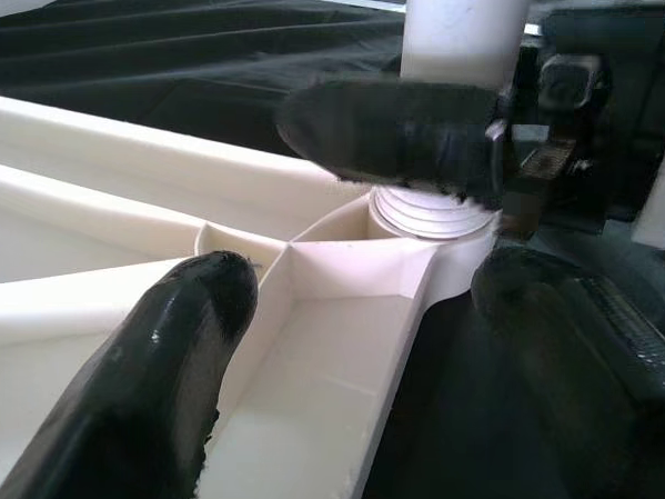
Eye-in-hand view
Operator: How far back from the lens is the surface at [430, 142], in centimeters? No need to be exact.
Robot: Its depth is about 10 centimeters.
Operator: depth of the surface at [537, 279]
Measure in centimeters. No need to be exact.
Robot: The surface at [537, 279] sits about 8 centimeters away.
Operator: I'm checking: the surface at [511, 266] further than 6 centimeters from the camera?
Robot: Yes
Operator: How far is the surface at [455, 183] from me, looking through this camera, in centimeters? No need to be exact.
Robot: I'd estimate 10 centimeters.
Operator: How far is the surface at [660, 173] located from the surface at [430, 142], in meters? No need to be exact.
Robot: Somewhere around 0.05 meters.
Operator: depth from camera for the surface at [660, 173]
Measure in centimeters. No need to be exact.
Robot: 9 centimeters from the camera.
